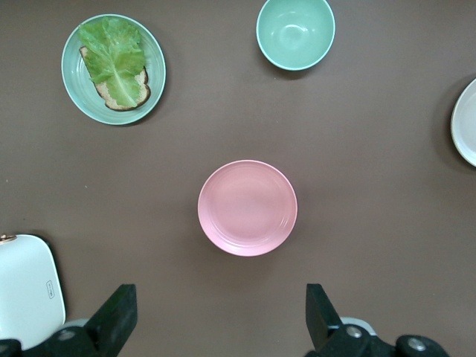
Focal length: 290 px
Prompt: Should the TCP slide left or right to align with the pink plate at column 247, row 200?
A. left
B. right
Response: B

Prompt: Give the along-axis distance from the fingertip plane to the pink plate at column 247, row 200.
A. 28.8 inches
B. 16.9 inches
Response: B

